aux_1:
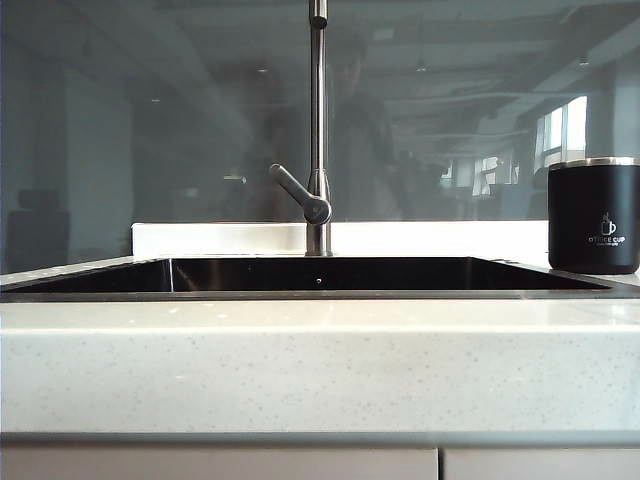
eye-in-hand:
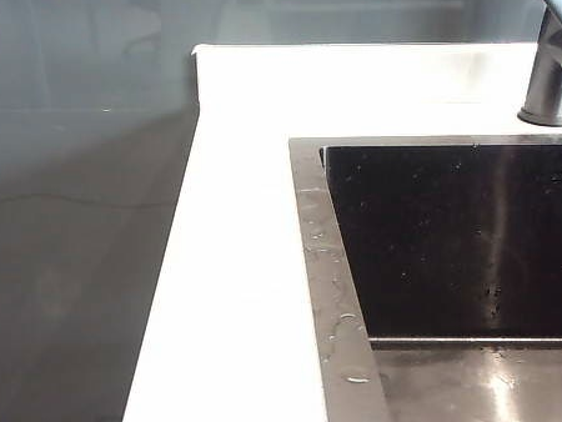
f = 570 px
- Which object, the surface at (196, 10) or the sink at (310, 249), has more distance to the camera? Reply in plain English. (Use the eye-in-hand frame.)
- From the camera's viewpoint, the farther of the surface at (196, 10) and the sink at (310, 249) is the surface at (196, 10).
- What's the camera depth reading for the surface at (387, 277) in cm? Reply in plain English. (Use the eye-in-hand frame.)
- Measured from the camera, the surface at (387, 277) is 54.2 cm away.
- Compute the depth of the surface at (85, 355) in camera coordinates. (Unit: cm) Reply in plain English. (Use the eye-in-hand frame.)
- The scene depth at the surface at (85, 355) is 77.0 cm.
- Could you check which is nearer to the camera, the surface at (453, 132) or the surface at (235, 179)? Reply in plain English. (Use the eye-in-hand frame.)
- Of the surface at (235, 179) and the surface at (453, 132), the one nearer the lens is the surface at (235, 179).
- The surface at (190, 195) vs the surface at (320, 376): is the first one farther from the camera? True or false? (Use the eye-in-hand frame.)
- true
